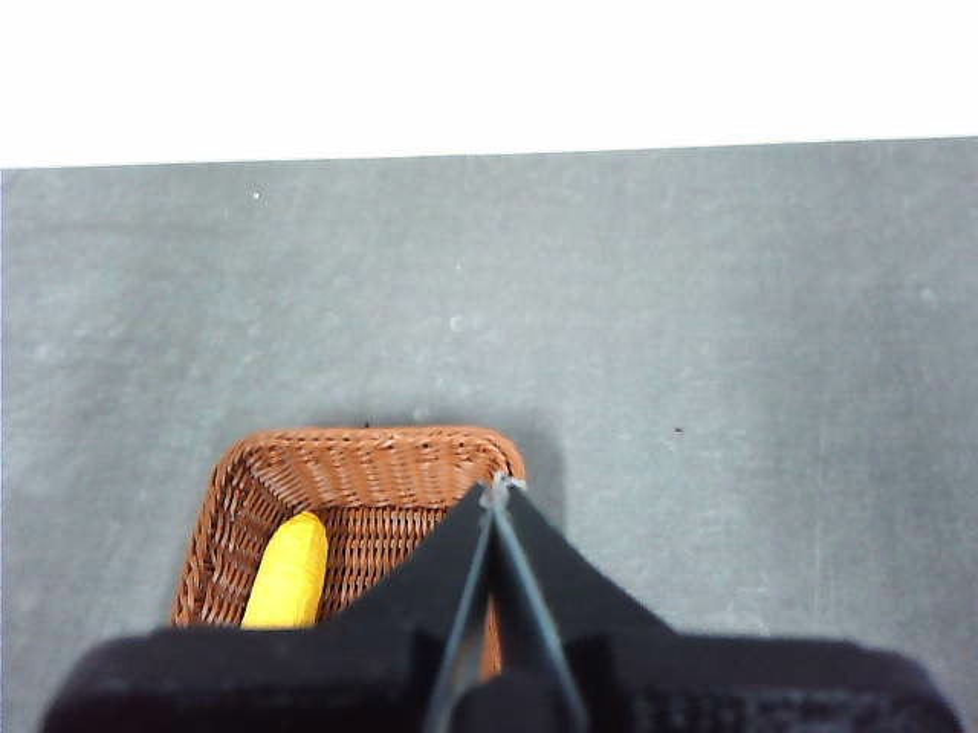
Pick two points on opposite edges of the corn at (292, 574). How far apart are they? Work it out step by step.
Real span ≈ 3.9 cm
Edges: (260, 565), (323, 584)
Span in the image = sqrt((323 - 260)^2 + (584 - 565)^2) = 66 px
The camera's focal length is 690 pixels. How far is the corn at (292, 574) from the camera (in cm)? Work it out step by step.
Distance from the camera = focal length * real span / span in the image = 690 * 3.9 / 66 = 40.8 cm
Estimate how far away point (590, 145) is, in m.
0.62
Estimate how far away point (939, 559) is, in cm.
41.6
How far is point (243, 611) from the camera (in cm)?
41.2
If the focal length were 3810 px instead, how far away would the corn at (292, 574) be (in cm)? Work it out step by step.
Distance from the camera = focal length * real span / span in the image = 3810 * 3.9 / 66 = 225.1 cm
